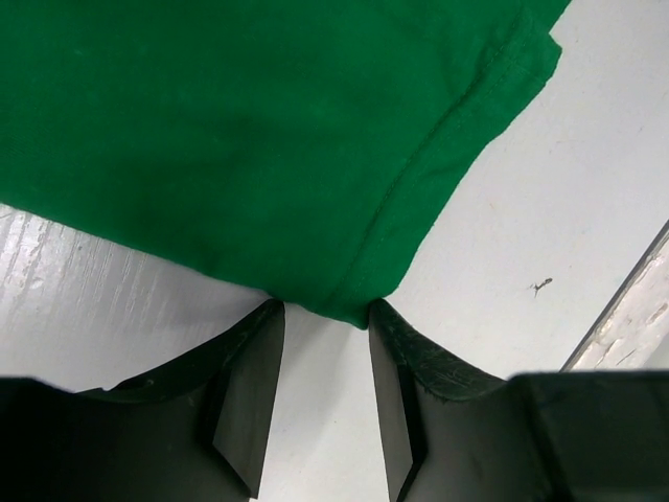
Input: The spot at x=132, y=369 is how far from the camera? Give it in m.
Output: 0.137
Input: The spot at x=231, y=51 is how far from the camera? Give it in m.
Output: 0.104
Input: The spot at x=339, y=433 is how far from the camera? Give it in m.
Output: 0.198
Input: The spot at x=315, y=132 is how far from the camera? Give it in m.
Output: 0.122
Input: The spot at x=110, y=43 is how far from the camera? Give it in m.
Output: 0.092
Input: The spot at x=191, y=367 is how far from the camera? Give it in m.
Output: 0.083
